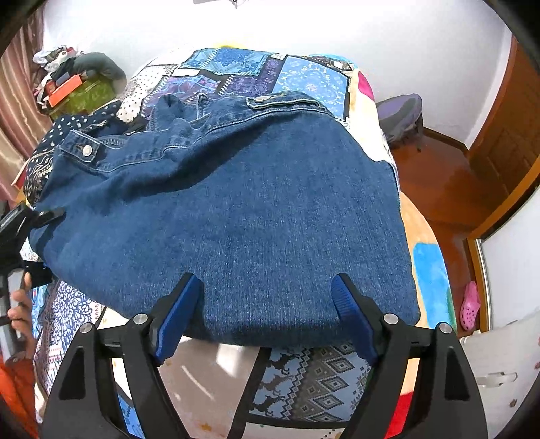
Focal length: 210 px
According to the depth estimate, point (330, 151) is 6.7 inches from the camera.
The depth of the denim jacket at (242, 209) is 6.2 inches.
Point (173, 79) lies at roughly 17.3 inches from the camera.
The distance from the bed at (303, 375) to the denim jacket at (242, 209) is 4.9 inches.
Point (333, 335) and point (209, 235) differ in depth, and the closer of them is point (333, 335).
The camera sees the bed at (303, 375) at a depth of 4.0 inches.
